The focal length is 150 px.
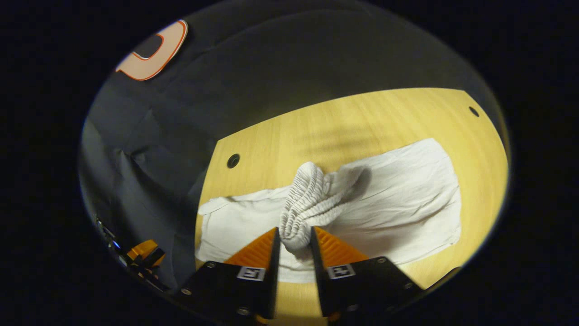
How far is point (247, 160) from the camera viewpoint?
0.371m

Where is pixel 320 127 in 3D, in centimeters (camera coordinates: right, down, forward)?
(7.0, -10.4, 32.3)

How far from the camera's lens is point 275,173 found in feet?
1.010

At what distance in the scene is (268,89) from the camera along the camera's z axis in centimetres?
32.9

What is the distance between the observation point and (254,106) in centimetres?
38.2

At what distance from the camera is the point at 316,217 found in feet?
0.513

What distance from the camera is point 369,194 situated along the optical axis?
0.186 m

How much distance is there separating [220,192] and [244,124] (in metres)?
0.256

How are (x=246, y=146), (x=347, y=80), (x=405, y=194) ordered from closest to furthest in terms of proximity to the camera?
(x=405, y=194)
(x=347, y=80)
(x=246, y=146)

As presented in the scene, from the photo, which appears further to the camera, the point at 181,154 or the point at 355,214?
the point at 181,154

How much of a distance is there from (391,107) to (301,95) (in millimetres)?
238

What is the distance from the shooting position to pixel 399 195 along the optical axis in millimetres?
164

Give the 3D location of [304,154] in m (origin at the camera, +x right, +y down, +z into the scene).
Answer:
(0.029, -0.030, 0.302)

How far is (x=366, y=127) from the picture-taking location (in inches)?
10.59

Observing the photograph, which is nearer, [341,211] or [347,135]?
[341,211]

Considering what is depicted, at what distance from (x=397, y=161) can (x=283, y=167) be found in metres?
0.224

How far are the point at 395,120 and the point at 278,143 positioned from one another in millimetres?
287

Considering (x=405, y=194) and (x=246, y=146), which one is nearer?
(x=405, y=194)

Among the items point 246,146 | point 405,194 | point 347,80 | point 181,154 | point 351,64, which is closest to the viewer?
point 405,194

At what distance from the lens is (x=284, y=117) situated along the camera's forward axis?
398 millimetres

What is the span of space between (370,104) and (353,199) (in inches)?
10.94

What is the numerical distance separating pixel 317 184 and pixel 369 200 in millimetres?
84

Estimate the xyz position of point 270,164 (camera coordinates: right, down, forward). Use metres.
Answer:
(-0.046, -0.005, 0.327)
